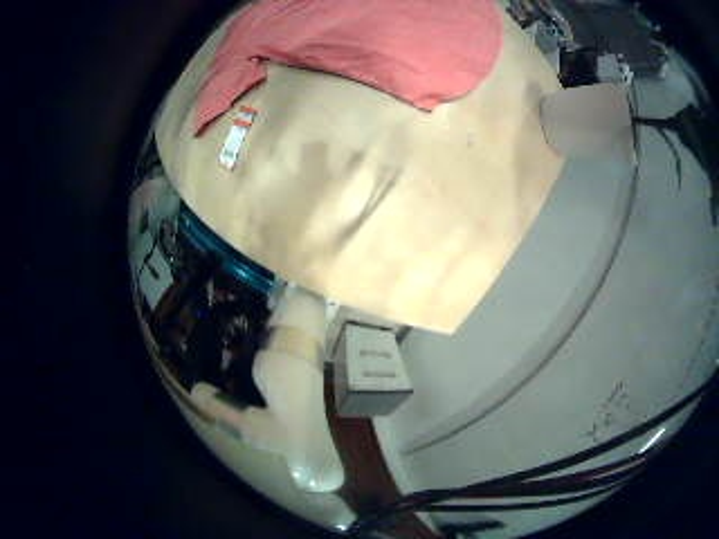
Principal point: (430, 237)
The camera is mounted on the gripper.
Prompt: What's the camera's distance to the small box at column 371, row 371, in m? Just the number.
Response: 0.800

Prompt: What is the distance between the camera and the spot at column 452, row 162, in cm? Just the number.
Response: 26.1

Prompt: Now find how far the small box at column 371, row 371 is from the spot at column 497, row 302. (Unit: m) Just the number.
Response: 0.838

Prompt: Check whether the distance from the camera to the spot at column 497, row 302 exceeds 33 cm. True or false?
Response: true

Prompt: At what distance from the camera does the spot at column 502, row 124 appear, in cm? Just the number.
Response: 26.9

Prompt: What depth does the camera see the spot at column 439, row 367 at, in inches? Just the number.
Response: 32.7

